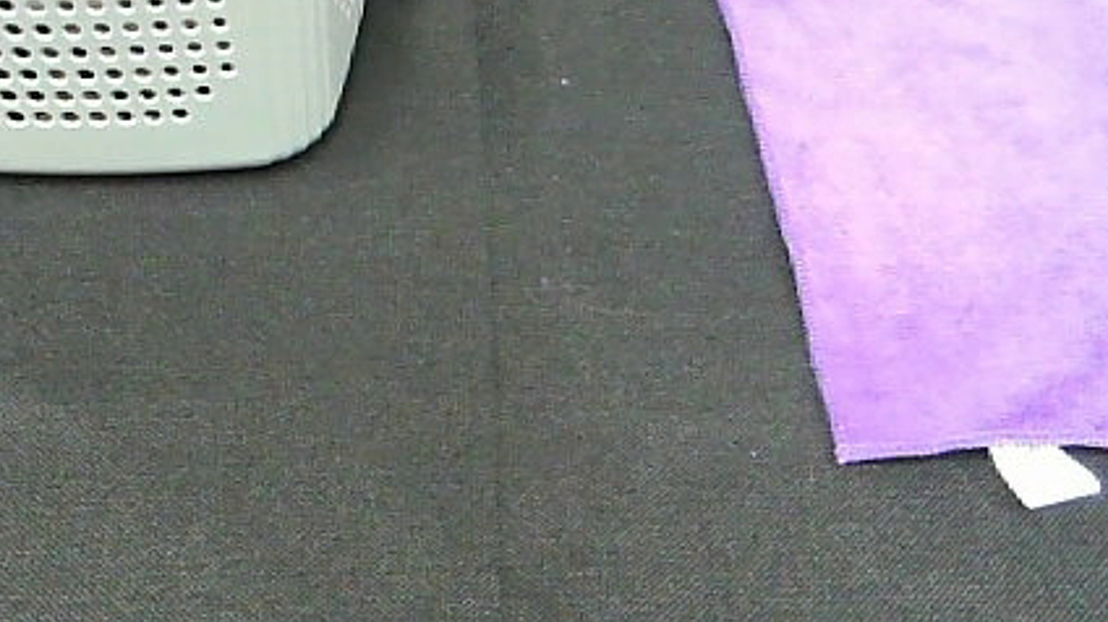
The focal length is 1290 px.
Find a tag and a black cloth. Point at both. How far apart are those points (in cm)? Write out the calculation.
Tag: at (1043, 476), depth: about 40.4 cm
Black cloth: at (369, 510), depth: about 39.2 cm
Offset in the image plane: about 20.9 cm
Depth offset = 40.4 - 39.2 = 1.2 cm
Straight-line distance = sqrt(offset in the image plane^2 + depth offset^2) = sqrt(20.9^2 + 1.2^2) = 20.9 cm
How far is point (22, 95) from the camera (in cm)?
45.0
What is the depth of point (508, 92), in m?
0.518
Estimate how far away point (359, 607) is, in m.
0.371
